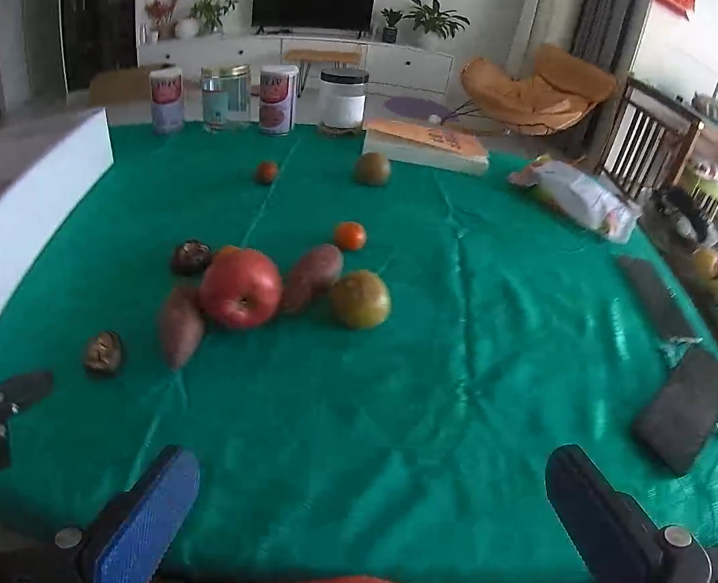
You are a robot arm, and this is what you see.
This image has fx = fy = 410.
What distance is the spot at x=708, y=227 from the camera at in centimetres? About 71.9 centimetres
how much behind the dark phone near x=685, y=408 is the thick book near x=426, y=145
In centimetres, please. About 34.3 centimetres
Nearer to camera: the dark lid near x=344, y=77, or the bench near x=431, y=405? The bench
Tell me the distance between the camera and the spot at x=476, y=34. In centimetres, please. About 251.7 centimetres
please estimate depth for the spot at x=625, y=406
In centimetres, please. About 32.7 centimetres
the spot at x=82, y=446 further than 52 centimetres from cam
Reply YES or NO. NO
